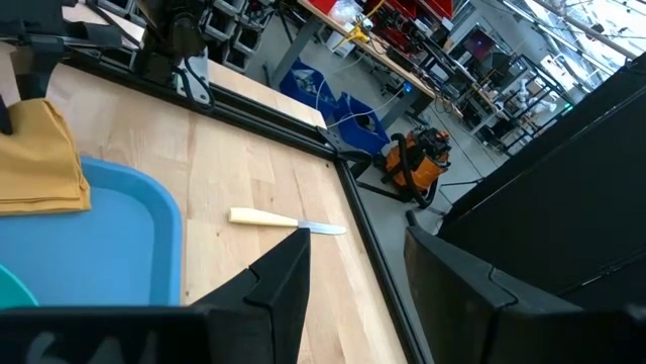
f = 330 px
(1) Imagine someone sliding the tray at column 97, row 257 over to the knife at column 243, row 215. Right or left, in the image?
Solution: right
(2) Does moving the gripper forward 10 cm result in the fingertips passing the knife at column 243, row 215?
Solution: No
